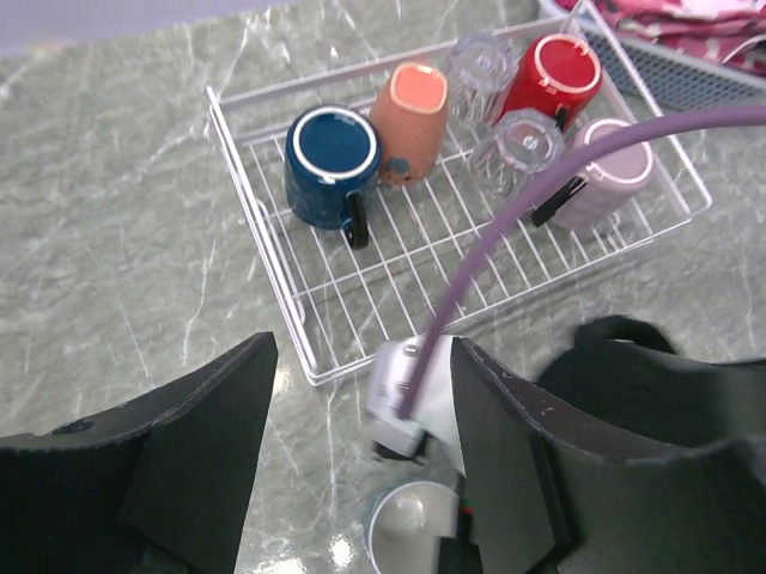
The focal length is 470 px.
end effector to the red mug axial: 36.4 centimeters
lateral correction for the red mug: Right
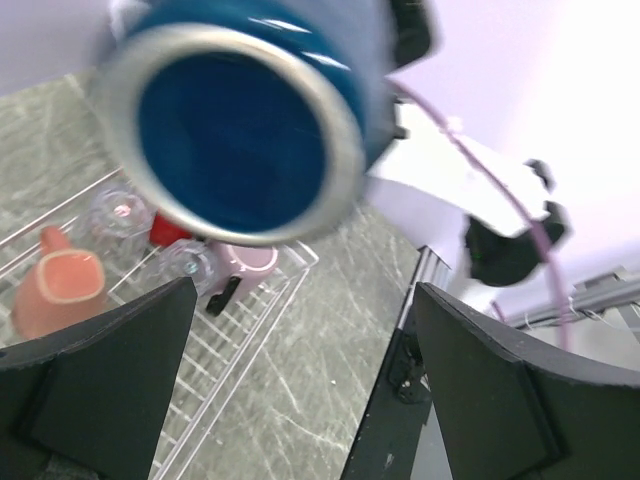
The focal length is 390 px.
end effector to the salmon-orange mug axial: 9.4 centimeters
lateral correction for the salmon-orange mug: Left
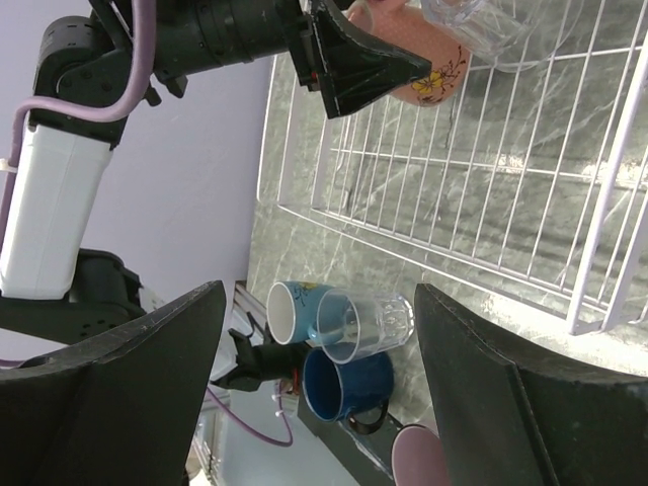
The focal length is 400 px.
end effector to the navy mug at <345, 385> axial: 8.4 centimeters
lateral correction for the navy mug at <345, 385>: Right
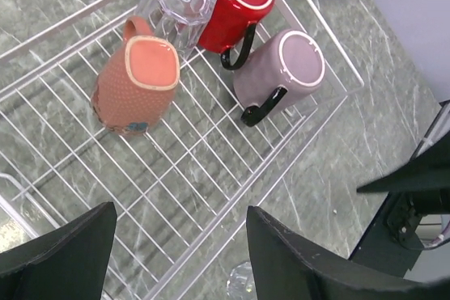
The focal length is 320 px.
end effector to the red mug axial: 29.1 centimeters
lateral correction for the red mug: Right
